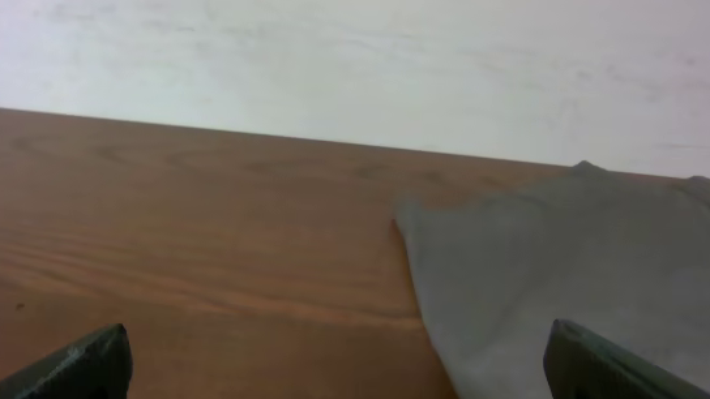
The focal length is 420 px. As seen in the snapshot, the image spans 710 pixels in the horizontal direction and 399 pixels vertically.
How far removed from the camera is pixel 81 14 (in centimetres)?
52.3

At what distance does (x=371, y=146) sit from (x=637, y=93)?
34.4 cm

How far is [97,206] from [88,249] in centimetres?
7.1

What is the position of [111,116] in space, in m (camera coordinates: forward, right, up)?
(0.594, -0.353, 0.120)

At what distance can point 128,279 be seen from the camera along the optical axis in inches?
13.20

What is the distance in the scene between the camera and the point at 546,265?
38.3 centimetres

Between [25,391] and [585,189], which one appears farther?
[585,189]

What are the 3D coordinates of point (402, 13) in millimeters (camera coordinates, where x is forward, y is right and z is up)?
(509, 56, 222)

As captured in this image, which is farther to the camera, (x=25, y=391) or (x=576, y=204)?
(x=576, y=204)

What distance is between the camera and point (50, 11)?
0.522 meters

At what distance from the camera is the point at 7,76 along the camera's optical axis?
570 mm

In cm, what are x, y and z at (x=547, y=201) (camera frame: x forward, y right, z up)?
(48.5, 21.5, -0.2)

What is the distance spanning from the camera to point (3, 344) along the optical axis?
10.63 inches

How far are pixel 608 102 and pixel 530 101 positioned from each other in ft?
0.322

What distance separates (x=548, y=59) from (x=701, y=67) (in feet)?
0.598

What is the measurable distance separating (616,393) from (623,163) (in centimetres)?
62.3

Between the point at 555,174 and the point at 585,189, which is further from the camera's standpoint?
the point at 555,174

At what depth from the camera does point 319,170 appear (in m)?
0.532

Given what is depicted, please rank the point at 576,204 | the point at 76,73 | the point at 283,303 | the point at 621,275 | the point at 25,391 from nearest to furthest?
1. the point at 25,391
2. the point at 283,303
3. the point at 621,275
4. the point at 576,204
5. the point at 76,73

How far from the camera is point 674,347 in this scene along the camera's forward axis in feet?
1.013

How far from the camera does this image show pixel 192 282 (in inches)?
13.43

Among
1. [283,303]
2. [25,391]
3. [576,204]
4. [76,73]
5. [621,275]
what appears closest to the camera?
[25,391]

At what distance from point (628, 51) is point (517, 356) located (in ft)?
1.415
